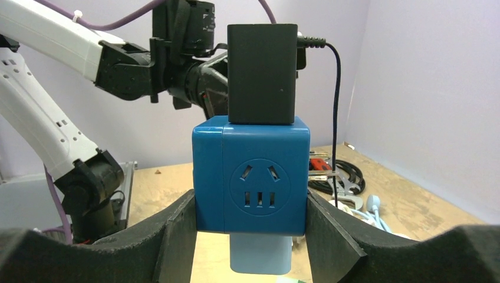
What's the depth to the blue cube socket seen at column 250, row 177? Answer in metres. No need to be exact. 0.12 m
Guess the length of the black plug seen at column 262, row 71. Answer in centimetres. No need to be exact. 5 cm
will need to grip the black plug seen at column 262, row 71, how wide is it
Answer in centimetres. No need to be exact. 3 cm
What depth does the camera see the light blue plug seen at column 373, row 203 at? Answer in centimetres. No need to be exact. 54 cm
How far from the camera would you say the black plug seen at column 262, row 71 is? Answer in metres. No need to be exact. 0.12 m
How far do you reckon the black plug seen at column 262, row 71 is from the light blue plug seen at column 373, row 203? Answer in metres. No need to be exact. 0.52 m
